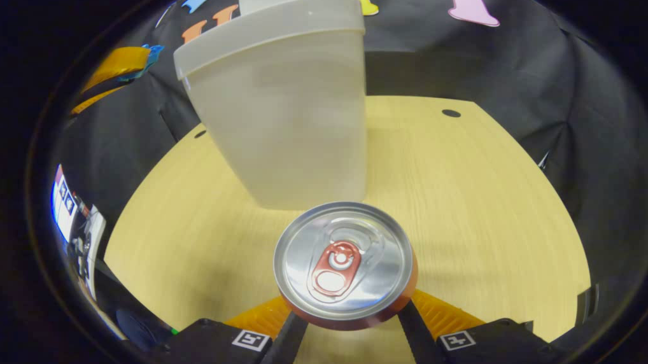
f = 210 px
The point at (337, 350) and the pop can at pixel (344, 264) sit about 15 cm from each other.
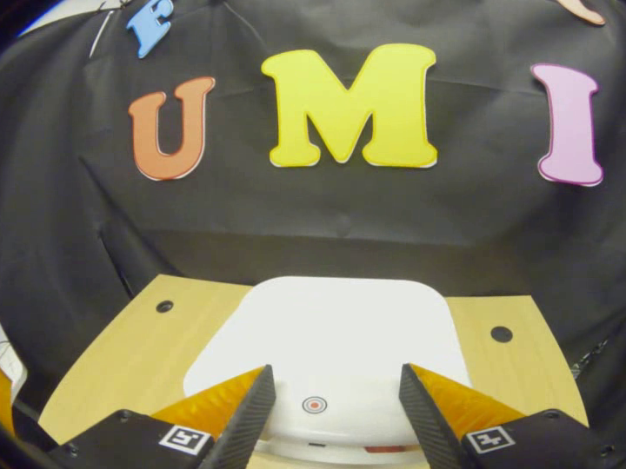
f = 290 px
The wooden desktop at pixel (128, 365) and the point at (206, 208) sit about 48 cm from each other.
